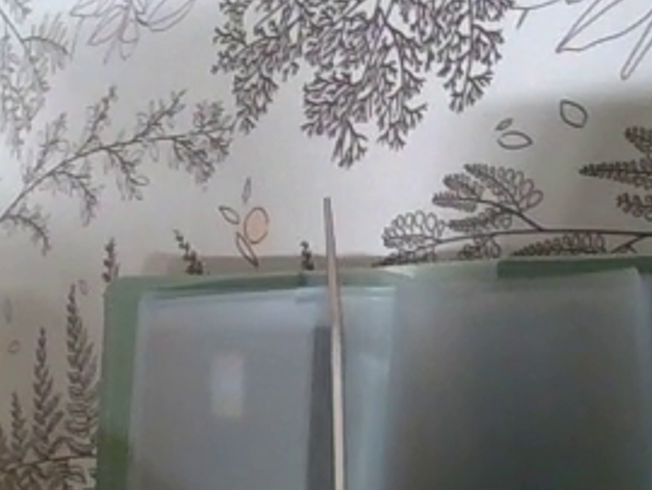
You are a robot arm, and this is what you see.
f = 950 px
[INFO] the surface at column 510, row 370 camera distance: 12.1 centimetres
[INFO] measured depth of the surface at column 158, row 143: 22.0 centimetres
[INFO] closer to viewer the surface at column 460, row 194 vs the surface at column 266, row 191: The surface at column 460, row 194
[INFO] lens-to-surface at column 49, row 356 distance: 24.2 centimetres
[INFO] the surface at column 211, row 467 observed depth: 16.6 centimetres
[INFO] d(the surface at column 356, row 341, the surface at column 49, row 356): 12.7 centimetres
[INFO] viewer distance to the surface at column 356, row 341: 14.1 centimetres
